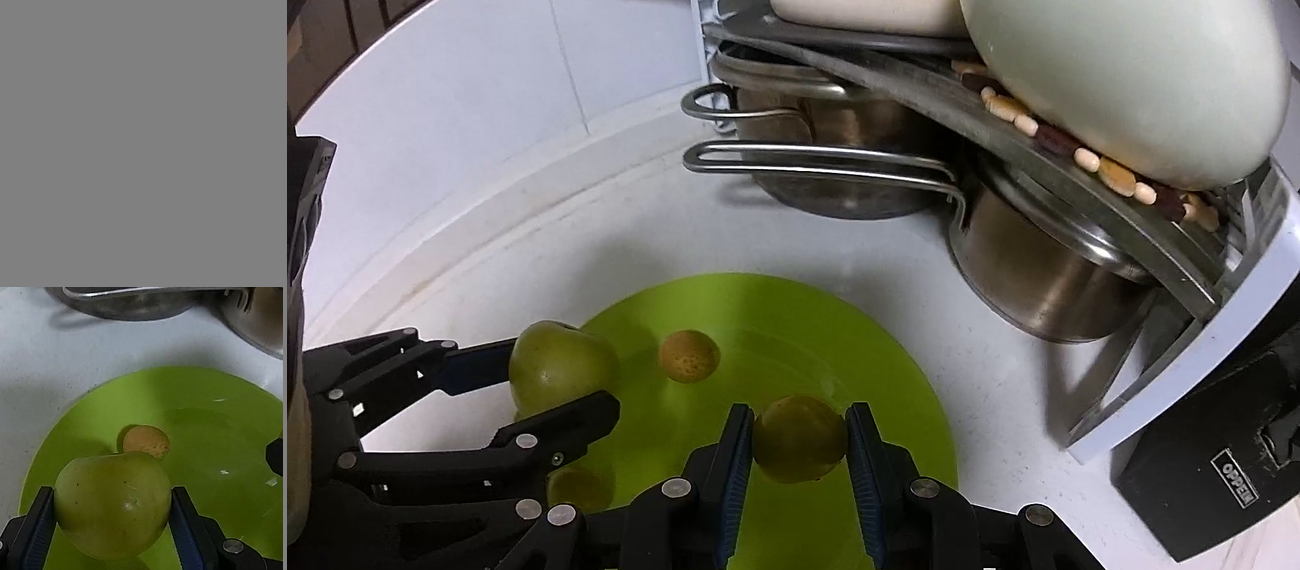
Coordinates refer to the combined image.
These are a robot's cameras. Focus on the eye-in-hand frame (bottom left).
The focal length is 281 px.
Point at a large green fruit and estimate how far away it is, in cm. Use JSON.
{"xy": [112, 511], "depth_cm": 9.5}
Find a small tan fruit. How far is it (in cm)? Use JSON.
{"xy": [146, 442], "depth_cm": 16.3}
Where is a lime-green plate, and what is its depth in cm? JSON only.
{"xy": [229, 458], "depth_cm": 18.2}
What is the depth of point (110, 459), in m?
0.108
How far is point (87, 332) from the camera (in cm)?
25.5
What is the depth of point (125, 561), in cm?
14.5
